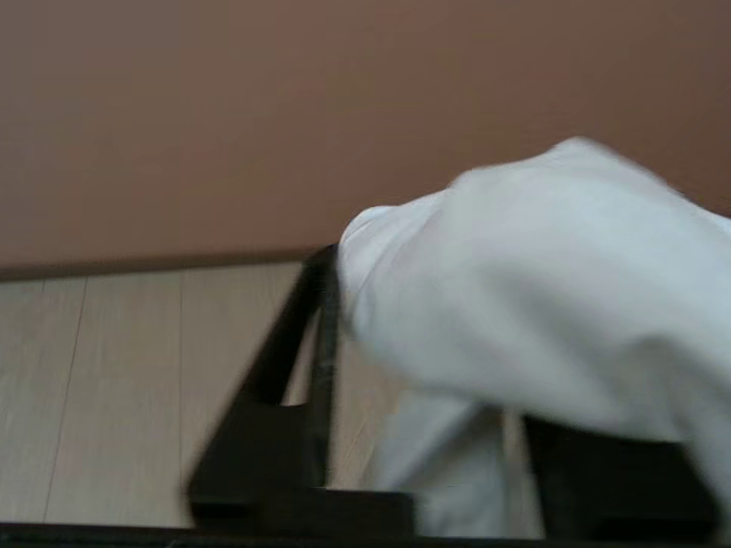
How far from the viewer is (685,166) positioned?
4.193 feet

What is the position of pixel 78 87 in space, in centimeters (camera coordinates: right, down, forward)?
(-45.6, -29.5, 79.5)

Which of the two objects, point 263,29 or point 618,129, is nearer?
point 263,29

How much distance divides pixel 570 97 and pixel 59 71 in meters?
0.95

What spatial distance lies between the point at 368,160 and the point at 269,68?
275 millimetres

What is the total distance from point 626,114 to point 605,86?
11.1 cm

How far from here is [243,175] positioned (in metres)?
0.98

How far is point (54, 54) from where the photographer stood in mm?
754

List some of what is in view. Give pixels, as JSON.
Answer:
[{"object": "duvet", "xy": [572, 305]}]

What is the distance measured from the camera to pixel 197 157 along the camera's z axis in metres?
0.93

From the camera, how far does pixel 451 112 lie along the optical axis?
100.0 centimetres

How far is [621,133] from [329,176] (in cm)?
69.6

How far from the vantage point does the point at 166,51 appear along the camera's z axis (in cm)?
78.9

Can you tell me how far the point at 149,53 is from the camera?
0.79m

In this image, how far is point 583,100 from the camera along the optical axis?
41.55 inches

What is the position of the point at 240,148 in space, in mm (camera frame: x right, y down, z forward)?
(-235, -237, 942)

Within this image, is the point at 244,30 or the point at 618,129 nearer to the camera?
the point at 244,30
